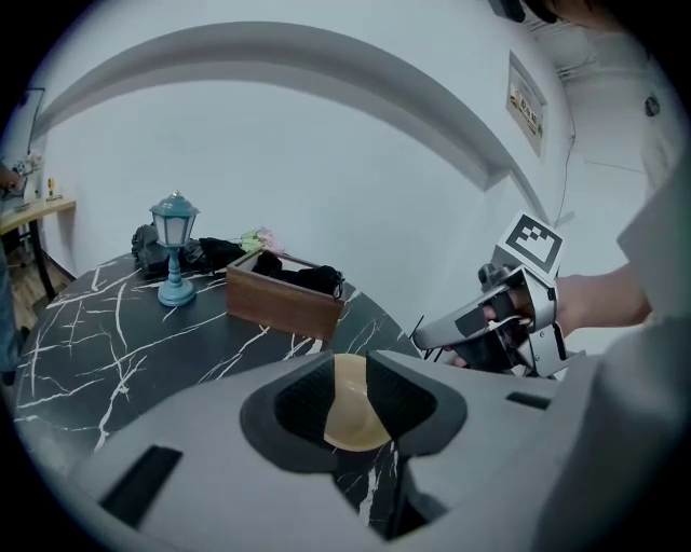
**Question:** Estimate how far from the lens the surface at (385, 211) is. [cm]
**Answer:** Close to 60.6 cm.

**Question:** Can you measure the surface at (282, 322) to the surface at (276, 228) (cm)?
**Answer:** About 40.9 cm, straight-line.

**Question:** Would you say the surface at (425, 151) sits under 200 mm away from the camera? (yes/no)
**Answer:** no

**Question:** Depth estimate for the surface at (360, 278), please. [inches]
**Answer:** Approximately 27.7 in.

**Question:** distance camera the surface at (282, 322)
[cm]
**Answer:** Estimated at 26.7 cm.

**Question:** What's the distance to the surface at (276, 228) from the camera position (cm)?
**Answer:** The surface at (276, 228) sits about 55.5 cm away.

